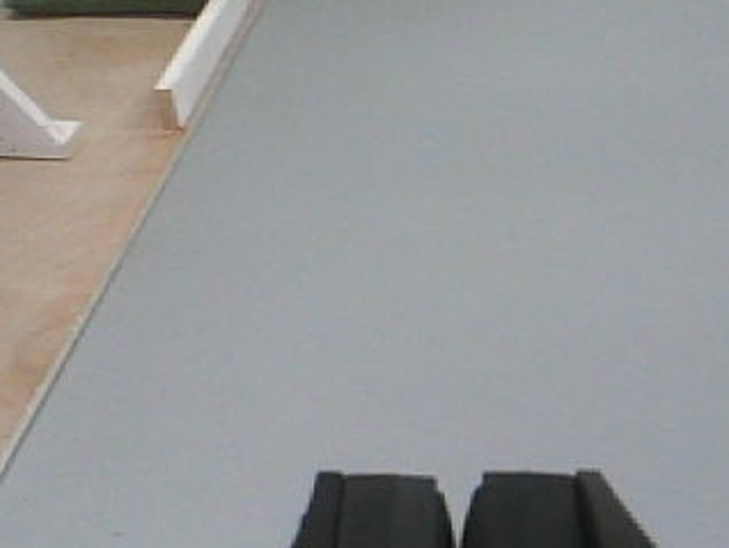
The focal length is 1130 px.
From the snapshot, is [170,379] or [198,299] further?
[198,299]

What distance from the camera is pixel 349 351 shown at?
153.2 cm

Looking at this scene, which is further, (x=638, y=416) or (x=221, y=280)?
(x=221, y=280)

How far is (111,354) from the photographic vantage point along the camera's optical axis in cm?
156.5

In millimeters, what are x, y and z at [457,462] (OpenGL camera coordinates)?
(111, -225, -1352)

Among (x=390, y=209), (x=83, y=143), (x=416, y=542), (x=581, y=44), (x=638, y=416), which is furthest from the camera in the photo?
(x=581, y=44)

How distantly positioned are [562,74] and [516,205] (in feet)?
1.48

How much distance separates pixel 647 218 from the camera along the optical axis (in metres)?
1.72

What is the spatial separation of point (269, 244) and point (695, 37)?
40.08 inches

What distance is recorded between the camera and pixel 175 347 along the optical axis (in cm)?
156.9

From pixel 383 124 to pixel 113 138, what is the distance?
0.47m

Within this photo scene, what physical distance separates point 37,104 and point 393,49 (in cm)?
67.5

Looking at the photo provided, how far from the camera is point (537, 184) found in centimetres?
182.6

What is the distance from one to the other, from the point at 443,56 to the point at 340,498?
2.13 metres

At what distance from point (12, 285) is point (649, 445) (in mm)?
933

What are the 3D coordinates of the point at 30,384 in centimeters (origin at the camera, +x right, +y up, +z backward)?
(-42.7, -14.2, -151.2)

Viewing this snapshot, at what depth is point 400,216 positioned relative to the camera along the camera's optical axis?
5.831 feet

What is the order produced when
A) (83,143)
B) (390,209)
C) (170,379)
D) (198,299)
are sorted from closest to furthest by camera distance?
(170,379) < (198,299) < (390,209) < (83,143)

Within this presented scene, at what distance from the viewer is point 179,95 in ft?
6.60

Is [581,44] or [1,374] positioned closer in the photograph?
[1,374]

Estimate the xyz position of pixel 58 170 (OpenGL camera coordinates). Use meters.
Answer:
(-0.505, 0.173, -1.936)

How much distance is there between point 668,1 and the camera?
2.35 metres

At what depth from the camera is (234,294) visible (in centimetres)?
165.1
